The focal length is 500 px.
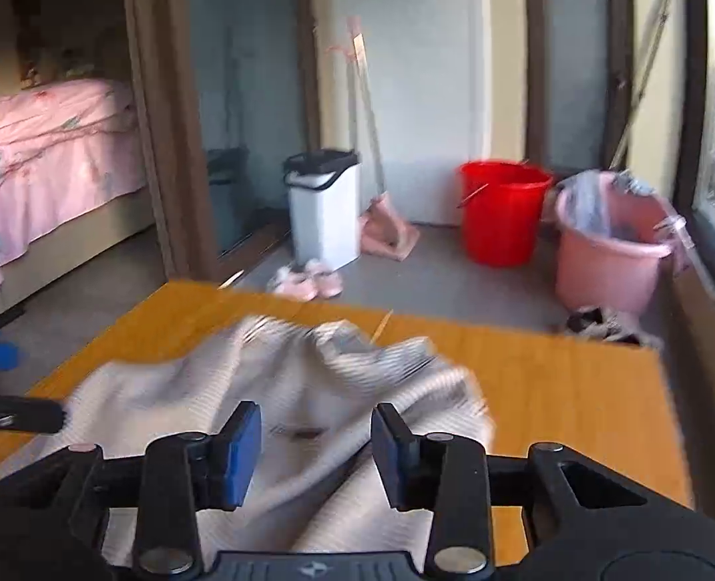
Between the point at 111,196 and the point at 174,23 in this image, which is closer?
the point at 174,23

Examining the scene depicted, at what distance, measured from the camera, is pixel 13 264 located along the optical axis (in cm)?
134.2

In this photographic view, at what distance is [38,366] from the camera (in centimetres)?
117.9

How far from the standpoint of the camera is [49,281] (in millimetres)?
1535

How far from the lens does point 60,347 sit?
1.265m

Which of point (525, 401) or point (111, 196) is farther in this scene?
point (111, 196)

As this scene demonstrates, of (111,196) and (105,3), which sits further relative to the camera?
(105,3)

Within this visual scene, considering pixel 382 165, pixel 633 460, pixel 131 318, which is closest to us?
pixel 633 460

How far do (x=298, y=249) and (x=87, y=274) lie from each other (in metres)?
0.810

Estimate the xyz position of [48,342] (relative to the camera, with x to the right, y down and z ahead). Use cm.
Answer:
(-92.5, 15.7, 128.3)

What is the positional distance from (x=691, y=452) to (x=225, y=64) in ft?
6.625

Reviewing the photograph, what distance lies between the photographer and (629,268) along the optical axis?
1.254 meters

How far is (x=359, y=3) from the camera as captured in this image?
68.05 inches

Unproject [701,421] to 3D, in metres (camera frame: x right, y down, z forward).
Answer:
(0.812, 0.297, 0.931)

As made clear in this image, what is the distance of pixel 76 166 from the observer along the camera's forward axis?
1520mm

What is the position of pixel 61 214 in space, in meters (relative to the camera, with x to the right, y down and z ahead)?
(-1.027, -0.273, 1.504)

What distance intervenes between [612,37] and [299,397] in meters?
1.823

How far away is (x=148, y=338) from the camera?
0.452 meters

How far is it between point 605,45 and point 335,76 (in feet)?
3.564

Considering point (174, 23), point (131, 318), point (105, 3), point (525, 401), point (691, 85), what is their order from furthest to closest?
point (105, 3)
point (691, 85)
point (174, 23)
point (131, 318)
point (525, 401)

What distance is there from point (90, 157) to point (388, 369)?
1673 mm

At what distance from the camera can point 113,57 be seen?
2891 millimetres

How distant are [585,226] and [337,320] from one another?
1.327 m
